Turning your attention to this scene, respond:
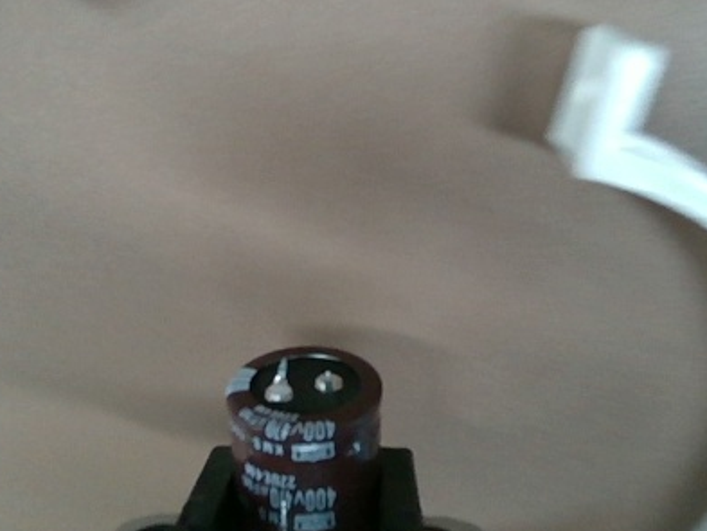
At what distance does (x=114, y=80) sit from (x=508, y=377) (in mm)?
117

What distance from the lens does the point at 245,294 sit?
16.9 cm

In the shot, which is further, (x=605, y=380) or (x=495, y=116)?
(x=605, y=380)

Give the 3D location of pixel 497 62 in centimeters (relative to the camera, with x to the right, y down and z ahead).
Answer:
(3.1, -4.3, 14.7)

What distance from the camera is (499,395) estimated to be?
0.589ft

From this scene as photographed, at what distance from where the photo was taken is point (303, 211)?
0.528 feet

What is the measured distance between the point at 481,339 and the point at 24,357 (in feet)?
0.380

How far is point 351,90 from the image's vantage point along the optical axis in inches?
5.90

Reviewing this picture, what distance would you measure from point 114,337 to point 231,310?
0.102ft

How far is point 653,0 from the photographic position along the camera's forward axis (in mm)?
141

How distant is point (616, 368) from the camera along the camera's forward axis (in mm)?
176

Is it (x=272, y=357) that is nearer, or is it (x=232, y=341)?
(x=272, y=357)

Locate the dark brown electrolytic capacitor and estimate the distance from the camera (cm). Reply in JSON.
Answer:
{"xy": [304, 465], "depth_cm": 13.2}

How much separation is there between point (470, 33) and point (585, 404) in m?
0.098

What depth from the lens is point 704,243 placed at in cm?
16.3

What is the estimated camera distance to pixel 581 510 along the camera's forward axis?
19.4cm

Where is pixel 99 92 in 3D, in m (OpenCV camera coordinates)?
(-0.055, -0.038, 0.151)
